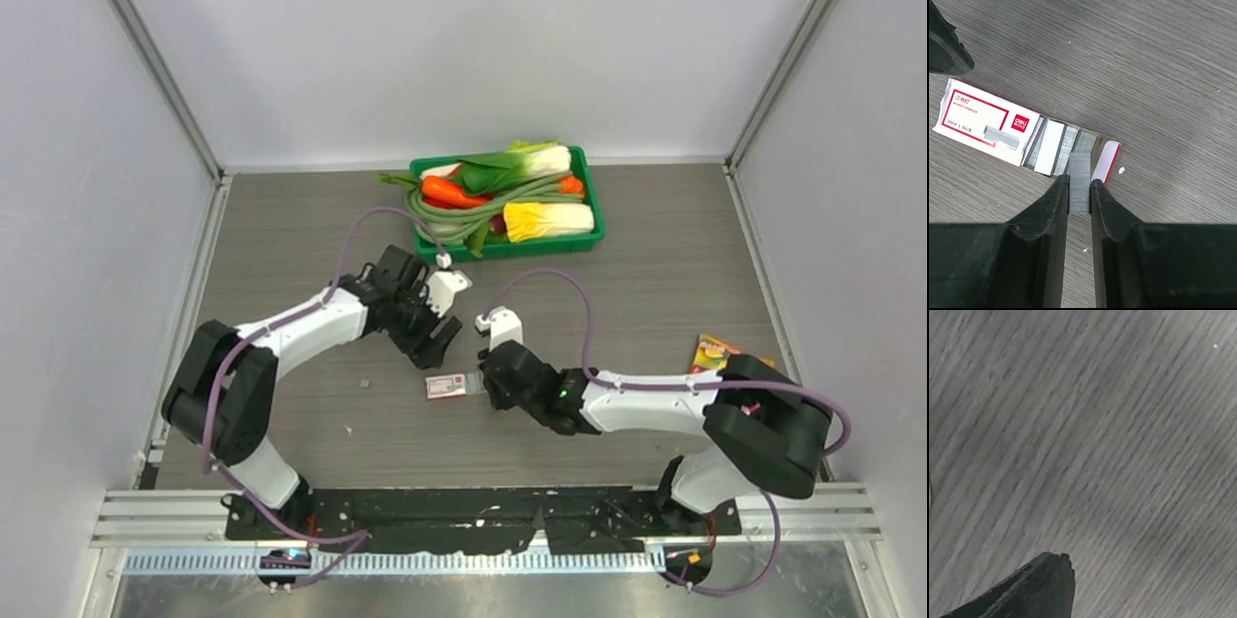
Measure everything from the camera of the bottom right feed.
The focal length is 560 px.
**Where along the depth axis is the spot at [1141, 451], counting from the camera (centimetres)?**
Around 17.5 centimetres.

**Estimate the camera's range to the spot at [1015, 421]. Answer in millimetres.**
Around 175 millimetres.

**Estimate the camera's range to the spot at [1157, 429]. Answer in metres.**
Around 0.172 metres.

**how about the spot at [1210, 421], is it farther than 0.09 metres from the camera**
Yes.

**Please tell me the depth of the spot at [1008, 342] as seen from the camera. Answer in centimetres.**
Around 16.9 centimetres.

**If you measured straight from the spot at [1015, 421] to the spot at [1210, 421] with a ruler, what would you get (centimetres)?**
Around 5.8 centimetres.

